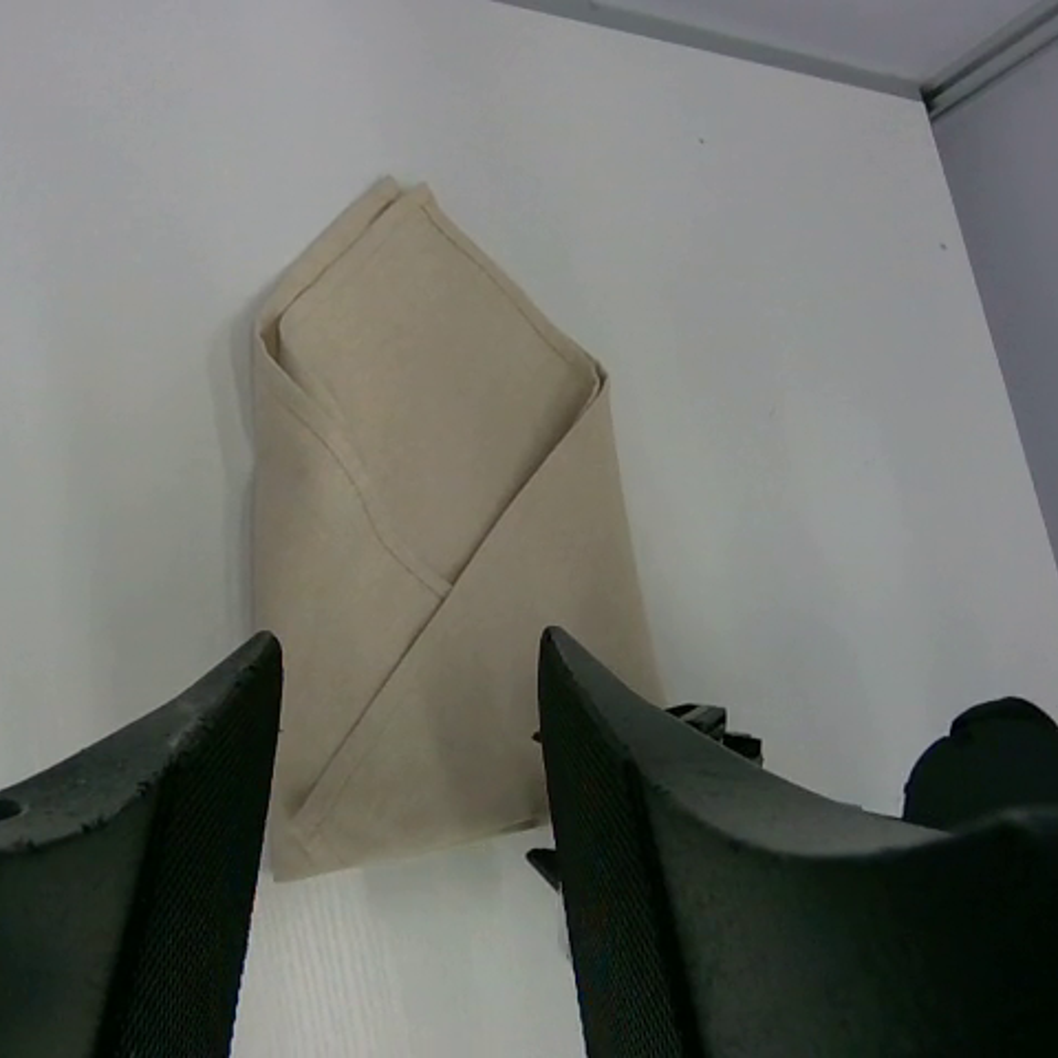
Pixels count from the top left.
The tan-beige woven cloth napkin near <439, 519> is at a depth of 45.2 cm.
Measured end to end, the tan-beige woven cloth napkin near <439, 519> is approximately 35.0 cm.
